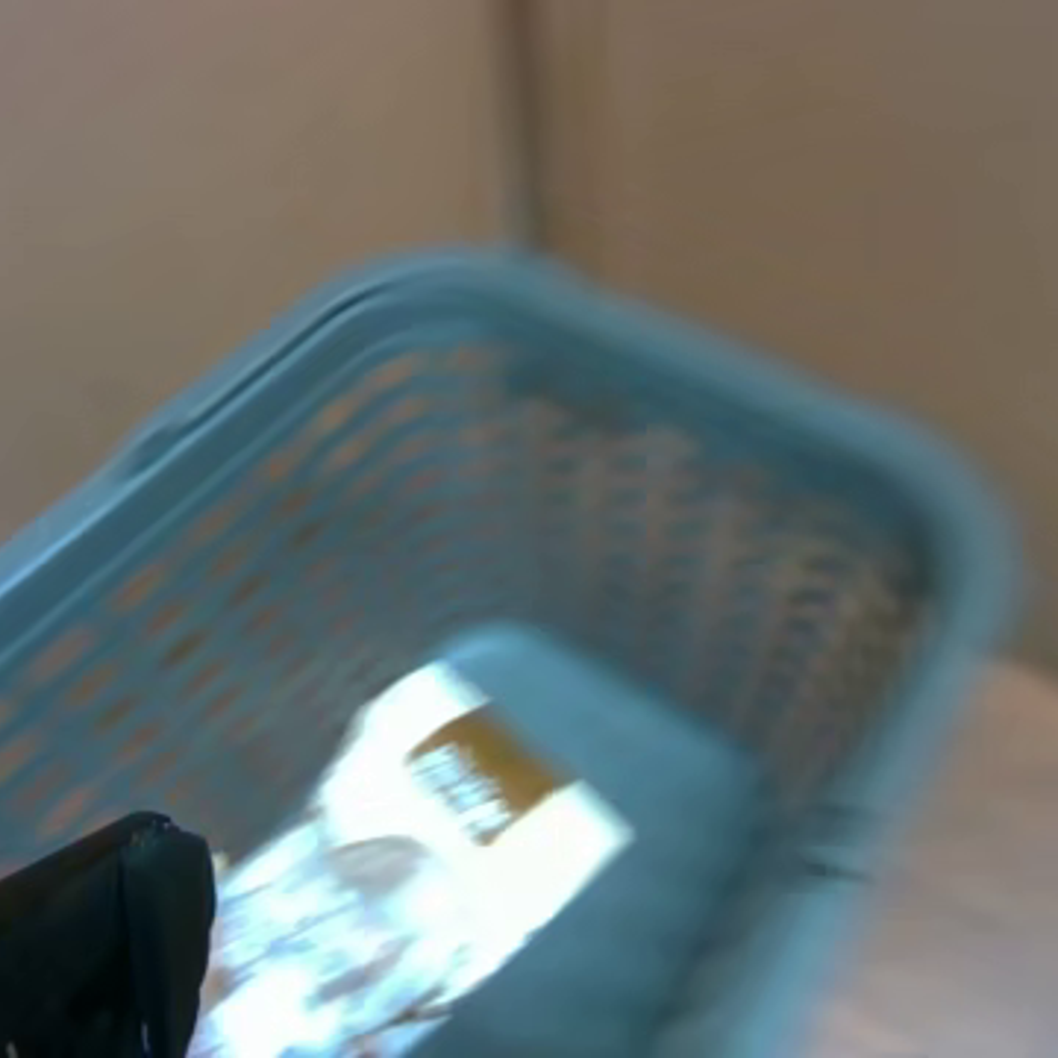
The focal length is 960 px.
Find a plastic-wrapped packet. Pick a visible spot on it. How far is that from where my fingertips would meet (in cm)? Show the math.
Where the fingertips would meet: pixel (640, 869), depth ≈ 9.5 cm
Plastic-wrapped packet: pixel (389, 900), depth ≈ 49.1 cm
Ahead = object depth - fingertip depth = 49.1 - 9.5 = 39.6 cm
Right of the fingertips ≈ -13.4 cm
Down from the fingertips ≈ 15.7 cm
Straight-line distance = sqrt(ahead^2 + right^2 + down^2) = sqrt(39.6^2 + (-13.4)^2 + 15.7^2) = 44.7 cm
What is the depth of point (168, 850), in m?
0.093
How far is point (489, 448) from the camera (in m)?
0.485
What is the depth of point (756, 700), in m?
0.507
